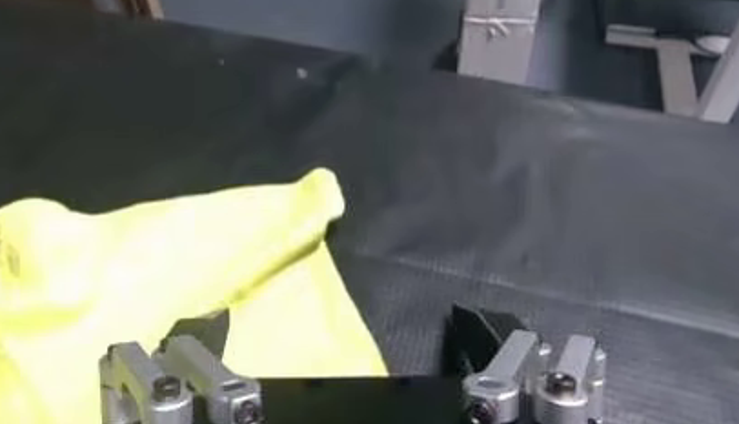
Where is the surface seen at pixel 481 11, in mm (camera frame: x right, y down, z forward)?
(177, -321, 963)

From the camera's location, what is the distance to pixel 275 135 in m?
0.301

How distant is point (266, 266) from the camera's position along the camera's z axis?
24.2 cm

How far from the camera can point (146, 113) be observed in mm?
312

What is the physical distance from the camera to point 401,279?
0.245m

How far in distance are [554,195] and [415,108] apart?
0.084 m

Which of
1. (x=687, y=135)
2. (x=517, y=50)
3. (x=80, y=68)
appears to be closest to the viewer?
(x=687, y=135)

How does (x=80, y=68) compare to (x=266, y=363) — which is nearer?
(x=266, y=363)

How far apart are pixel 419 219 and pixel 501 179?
4.5 cm

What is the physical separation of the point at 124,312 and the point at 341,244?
9.2 cm

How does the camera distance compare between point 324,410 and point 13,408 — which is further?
point 13,408

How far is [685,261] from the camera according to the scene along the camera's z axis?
25.1 centimetres

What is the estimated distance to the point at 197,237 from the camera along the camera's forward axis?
0.254m

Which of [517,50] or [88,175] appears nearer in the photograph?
[88,175]

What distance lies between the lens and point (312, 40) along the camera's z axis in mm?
1788

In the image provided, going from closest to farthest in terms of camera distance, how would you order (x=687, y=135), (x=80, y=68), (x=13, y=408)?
(x=13, y=408), (x=687, y=135), (x=80, y=68)

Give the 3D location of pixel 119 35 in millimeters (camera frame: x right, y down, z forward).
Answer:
(-158, -112, 361)

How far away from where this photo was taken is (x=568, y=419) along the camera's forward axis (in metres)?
0.153

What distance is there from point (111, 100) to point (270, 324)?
17.4 cm

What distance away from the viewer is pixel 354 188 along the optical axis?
0.277 m

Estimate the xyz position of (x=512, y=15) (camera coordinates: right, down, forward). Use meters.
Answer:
(0.224, -0.312, 0.958)

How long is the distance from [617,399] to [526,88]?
0.170m

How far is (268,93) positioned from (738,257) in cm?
22.8
